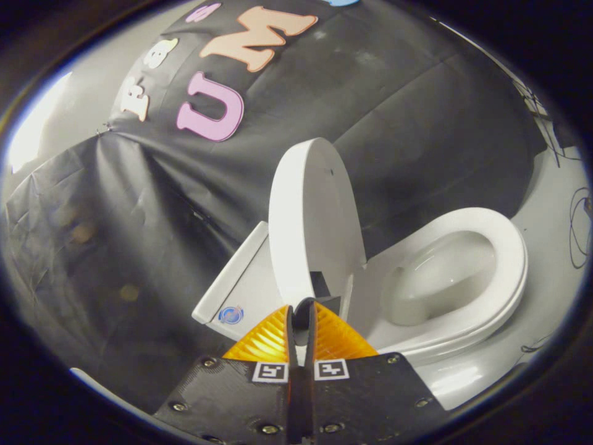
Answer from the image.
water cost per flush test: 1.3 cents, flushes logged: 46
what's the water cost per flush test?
It's 1.3 cents per flush test.
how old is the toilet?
Can't tell its age from a photo.
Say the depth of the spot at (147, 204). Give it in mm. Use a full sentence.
Looking through the camera, the spot at (147, 204) is about 684 mm away.
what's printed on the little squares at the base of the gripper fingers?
Each one has a blocky black and white marker pattern.
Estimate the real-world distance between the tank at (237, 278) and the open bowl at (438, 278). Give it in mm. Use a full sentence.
From the tank at (237, 278) to the open bowl at (438, 278) it is 467 mm.
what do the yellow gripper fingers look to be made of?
Translucent flexible plastic or rubber
